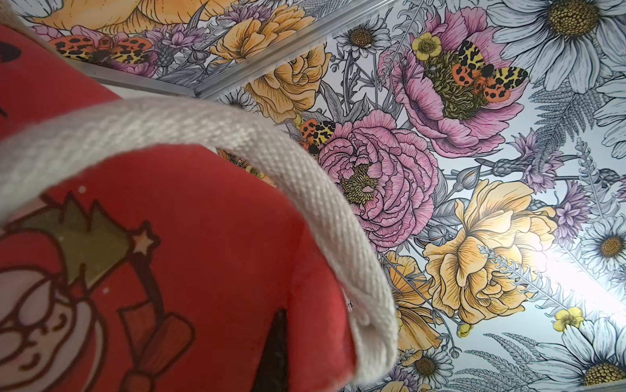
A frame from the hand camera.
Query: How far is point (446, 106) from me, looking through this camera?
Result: 654 millimeters
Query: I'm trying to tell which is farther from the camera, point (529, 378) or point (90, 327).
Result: Point (529, 378)
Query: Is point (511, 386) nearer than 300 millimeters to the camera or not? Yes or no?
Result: No
